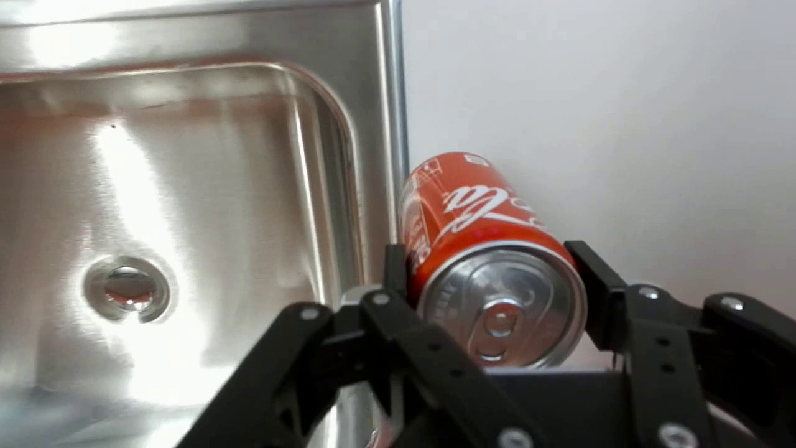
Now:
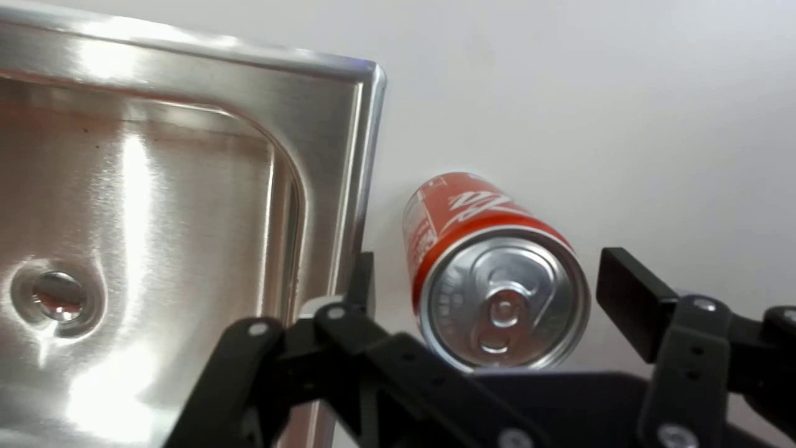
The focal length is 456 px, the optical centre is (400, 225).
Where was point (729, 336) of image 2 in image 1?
on the gripper
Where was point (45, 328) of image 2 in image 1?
[125, 320]
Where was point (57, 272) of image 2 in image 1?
[122, 267]
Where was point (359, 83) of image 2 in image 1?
[377, 4]
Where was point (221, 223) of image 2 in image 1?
[260, 184]
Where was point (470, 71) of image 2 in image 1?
out of view
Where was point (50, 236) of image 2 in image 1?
[104, 236]
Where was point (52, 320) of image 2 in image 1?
[130, 311]
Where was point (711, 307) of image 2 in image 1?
on the gripper
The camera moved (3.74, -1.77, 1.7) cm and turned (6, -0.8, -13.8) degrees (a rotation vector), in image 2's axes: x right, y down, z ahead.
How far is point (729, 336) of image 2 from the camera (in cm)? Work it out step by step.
In image 1: it moves with the camera, so can't triangulate
Depth: about 11.1 cm
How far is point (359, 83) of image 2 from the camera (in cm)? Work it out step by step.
In image 1: (377, 4)
Lens distortion: small
With the camera's turn undone = (377, 4) rotated by (-6, 0.8, 13.8) degrees = (430, 61)
Disparity in x = 430 - 359 = 71 px
Pixels from centre = 430 - 400 = 30 px
Depth = (focal length * move right - pixels from centre * move ahead) / disparity = (456 * 3.74 - 30 * 1.7) / 71 = (1705.44 - 51) / 71 = 1654.44 / 71 = 23.3 cm
